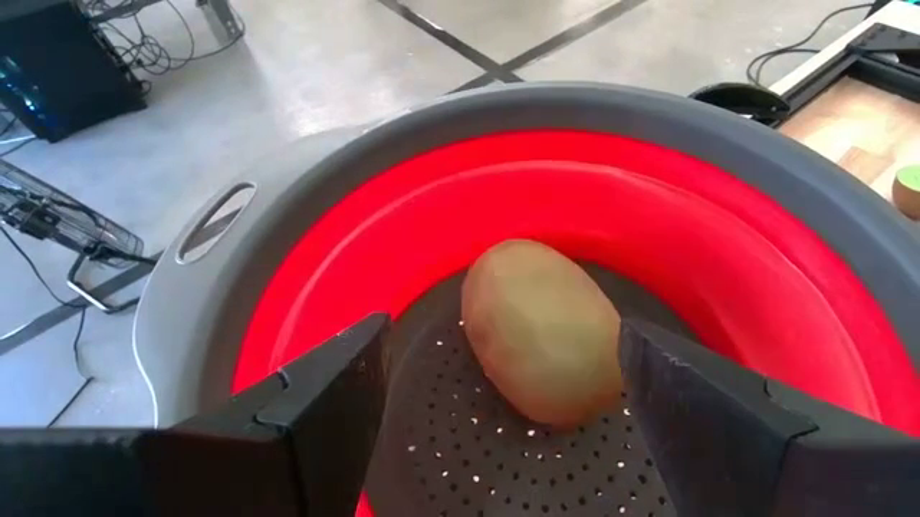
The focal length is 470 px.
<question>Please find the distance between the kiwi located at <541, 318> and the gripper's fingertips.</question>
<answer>About 4.5 cm.</answer>
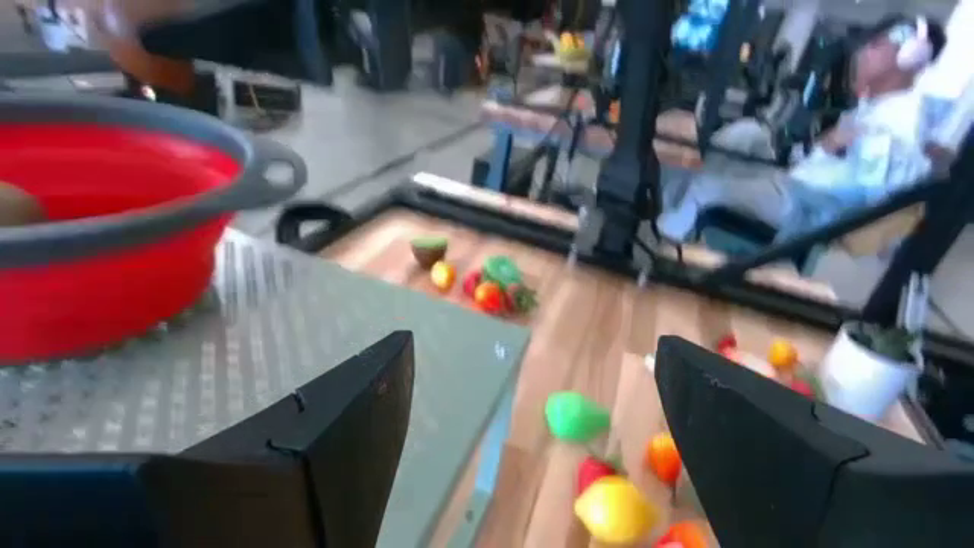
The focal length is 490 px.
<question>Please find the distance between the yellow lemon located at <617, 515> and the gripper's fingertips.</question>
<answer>About 28.0 cm.</answer>
